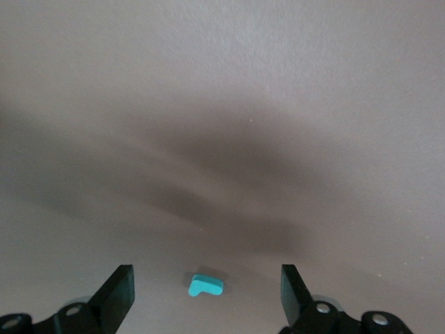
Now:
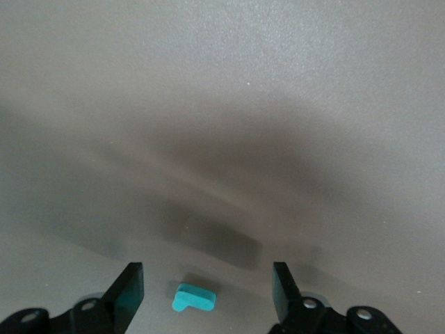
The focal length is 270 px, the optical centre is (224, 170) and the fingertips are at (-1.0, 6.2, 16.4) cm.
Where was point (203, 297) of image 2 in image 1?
[214, 283]
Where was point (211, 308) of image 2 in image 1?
[220, 292]
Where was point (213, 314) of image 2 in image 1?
[222, 298]
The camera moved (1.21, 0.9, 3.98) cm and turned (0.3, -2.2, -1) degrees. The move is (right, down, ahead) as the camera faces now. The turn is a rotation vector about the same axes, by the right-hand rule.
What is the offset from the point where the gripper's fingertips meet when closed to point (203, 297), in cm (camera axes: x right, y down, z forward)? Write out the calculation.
Same point in image 1: (214, 283)
Lens distortion: small
Without the rotation = (214, 283) rotated by (-0.3, 2.2, 1) degrees = (222, 284)
Shift in x = 222 - 203 = 19 px
Pixels from centre = 222 - 224 = -2 px
Depth = (focal length * move right - pixels from centre * move ahead) / shift = (270 * 1.21 - (-2) * 3.98) / 19 = (326.7 - (-7.96)) / 19 = 334.66 / 19 = 17.6 cm
Right of the camera = (x - centre x) * depth / focal length = (203 - 224) * 17.6 / 270 = -1.4 cm
Down from the camera = (y - centre y) * depth / focal length = (297 - 170) * 17.6 / 270 = 8.3 cm
Offset = (right, down, depth) - fingertips = (-1.4, 8.3, 17.6) - (-1.0, 6.2, 16.4) = (-0.4, 2.1, 1.2) cm
Between the fingers? no
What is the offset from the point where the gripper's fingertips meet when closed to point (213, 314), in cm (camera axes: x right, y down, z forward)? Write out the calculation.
Same point in image 1: (222, 298)
Lens distortion: small
Without the rotation = (222, 298) rotated by (-0.3, 2.2, 1) degrees = (230, 300)
Shift in x = 230 - 213 = 17 px
Pixels from centre = 230 - 224 = 6 px
Depth = (focal length * move right - pixels from centre * move ahead) / shift = (270 * 1.21 - 6 * 3.98) / 17 = (326.7 - 23.88) / 17 = 302.82 / 17 = 17.8 cm
Right of the camera = (x - centre x) * depth / focal length = (213 - 224) * 17.8 / 270 = -0.7 cm
Down from the camera = (y - centre y) * depth / focal length = (314 - 170) * 17.8 / 270 = 9.5 cm
Offset = (right, down, depth) - fingertips = (-0.7, 9.5, 17.8) - (-1.0, 6.2, 16.4) = (0.3, 3.3, 1.4) cm
Between the fingers? no
